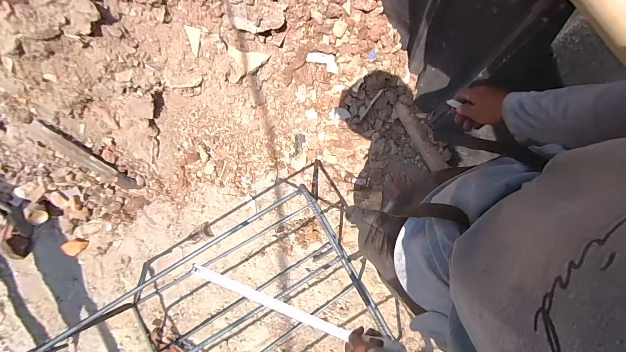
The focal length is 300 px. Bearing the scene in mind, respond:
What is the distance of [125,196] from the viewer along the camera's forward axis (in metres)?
1.21

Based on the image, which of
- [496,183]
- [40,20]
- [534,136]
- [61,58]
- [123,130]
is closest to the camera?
[496,183]

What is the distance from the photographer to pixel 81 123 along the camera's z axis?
108.3 cm

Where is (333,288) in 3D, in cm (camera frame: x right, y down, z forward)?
(7.9, 44.1, 115.9)

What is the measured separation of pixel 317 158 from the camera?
120.6 cm

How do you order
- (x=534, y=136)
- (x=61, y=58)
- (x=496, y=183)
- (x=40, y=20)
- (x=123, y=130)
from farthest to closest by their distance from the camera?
(x=123, y=130) > (x=61, y=58) > (x=40, y=20) > (x=534, y=136) > (x=496, y=183)

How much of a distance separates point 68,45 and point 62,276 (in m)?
0.88

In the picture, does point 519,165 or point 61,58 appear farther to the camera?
point 61,58

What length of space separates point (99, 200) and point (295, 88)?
0.90 m

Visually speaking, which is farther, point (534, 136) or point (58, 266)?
point (58, 266)

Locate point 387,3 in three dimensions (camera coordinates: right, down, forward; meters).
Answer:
(0.246, -0.573, 0.979)

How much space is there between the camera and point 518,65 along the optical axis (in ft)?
2.02

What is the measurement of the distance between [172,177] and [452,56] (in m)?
1.09

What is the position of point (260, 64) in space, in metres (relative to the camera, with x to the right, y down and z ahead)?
(-0.181, -0.386, 1.022)

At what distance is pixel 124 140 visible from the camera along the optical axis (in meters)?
1.14

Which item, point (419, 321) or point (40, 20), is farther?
point (40, 20)

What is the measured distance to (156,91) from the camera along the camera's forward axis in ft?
3.49

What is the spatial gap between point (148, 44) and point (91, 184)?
609 millimetres

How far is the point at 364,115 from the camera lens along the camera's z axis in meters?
1.15

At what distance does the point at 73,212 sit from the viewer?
1167 millimetres

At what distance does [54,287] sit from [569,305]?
1568mm

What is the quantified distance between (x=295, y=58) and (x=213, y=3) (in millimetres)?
298

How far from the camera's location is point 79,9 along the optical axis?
0.81m
